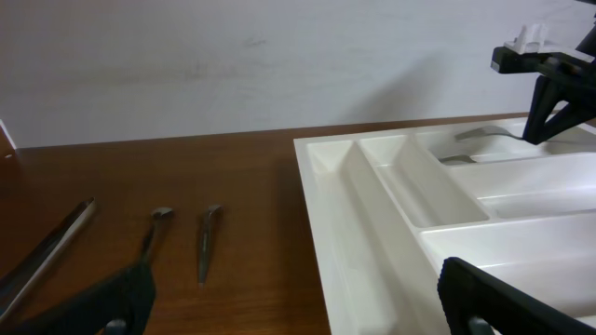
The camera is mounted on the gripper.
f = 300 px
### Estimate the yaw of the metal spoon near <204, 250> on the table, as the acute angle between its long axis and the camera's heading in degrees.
3

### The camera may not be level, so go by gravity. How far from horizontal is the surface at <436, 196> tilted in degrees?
78

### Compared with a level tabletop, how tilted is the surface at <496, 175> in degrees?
78

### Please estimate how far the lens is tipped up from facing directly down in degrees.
59

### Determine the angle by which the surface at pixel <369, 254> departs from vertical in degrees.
88

